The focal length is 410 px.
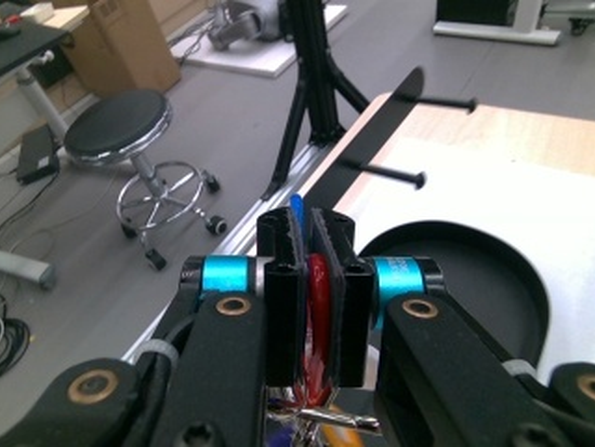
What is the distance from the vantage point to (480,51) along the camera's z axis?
1781mm

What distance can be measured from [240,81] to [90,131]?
109.9 cm

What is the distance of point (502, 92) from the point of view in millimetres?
1576

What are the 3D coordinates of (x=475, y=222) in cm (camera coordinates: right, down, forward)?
(17.4, -0.1, 41.5)

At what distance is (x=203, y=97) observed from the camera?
200.9 cm

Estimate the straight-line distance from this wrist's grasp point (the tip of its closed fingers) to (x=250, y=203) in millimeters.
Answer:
1341

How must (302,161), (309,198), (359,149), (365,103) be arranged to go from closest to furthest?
(309,198), (359,149), (365,103), (302,161)

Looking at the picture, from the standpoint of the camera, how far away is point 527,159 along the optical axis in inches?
19.04

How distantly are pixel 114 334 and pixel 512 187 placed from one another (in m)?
1.137

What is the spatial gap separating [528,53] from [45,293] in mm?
2067

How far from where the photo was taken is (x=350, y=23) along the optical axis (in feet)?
7.263

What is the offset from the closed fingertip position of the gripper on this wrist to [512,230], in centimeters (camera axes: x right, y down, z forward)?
(20.4, -0.1, 28.8)

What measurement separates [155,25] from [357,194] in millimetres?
1935

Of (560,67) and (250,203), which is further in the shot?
(560,67)

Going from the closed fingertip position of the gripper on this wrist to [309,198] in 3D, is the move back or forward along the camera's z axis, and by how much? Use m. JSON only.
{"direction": "forward", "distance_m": 0.097}

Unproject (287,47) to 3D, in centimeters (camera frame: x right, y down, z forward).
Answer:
(-5.7, -92.0, 211.3)

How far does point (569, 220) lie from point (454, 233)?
0.361 ft

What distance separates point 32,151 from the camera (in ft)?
6.320

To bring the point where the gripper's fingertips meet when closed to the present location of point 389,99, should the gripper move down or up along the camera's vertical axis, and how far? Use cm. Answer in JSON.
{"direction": "up", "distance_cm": 8.2}

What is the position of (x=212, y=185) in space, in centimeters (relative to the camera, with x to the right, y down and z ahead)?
(-31.8, -14.2, 148.9)

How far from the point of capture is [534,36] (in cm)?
171.5

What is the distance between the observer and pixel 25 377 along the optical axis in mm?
1130

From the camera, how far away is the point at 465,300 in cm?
36.3

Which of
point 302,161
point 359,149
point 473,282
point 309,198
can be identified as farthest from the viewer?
point 302,161

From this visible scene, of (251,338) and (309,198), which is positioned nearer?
(251,338)

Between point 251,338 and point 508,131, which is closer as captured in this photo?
point 251,338

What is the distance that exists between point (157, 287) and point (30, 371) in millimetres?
441
